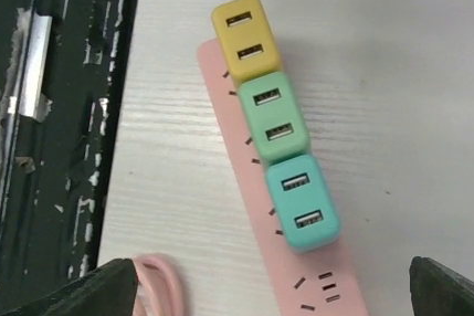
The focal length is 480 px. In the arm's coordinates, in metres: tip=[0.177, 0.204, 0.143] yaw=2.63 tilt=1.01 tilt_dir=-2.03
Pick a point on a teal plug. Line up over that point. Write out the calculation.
Teal plug: at (305, 208)
Going straight down, the gripper lands at: (286, 268)
Error right in the picture ≈ 0.010 m
Error up in the picture ≈ 0.026 m
Picture right, in the arm's axes = (cos(yaw), sin(yaw)) = (cos(2.63), sin(2.63)) = (-0.872, 0.490)
Picture up, in the arm's axes = (-sin(yaw), cos(yaw)) = (-0.490, -0.872)
Move = error right · picture right + error up · picture up = 0.010 · (-0.872, 0.490) + 0.026 · (-0.490, -0.872) = (-0.021, -0.018) m
Goal = tip + move = (0.177, 0.204) + (-0.021, -0.018) = (0.156, 0.186) m
Distance to move = √((-0.021)² + (-0.018)²) = 0.028 m
Lined up already (within 0.02 m)? 0.028 ≥ 0.02, so no
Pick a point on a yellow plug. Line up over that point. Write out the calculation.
Yellow plug: at (240, 20)
Going straight down, the gripper lands at: (286, 268)
Error right in the picture ≈ -0.021 m
Error up in the picture ≈ 0.119 m
Picture right, in the arm's axes = (cos(yaw), sin(yaw)) = (cos(2.63), sin(2.63)) = (-0.872, 0.490)
Picture up, in the arm's axes = (-sin(yaw), cos(yaw)) = (-0.490, -0.872)
Move = error right · picture right + error up · picture up = -0.021 · (-0.872, 0.490) + 0.119 · (-0.490, -0.872) = (-0.040, -0.114) m
Goal = tip + move = (0.177, 0.204) + (-0.040, -0.114) = (0.137, 0.090) m
Distance to move = √((-0.040)² + (-0.114)²) = 0.121 m
Lined up already (within 0.02 m)? 0.121 ≥ 0.02, so no
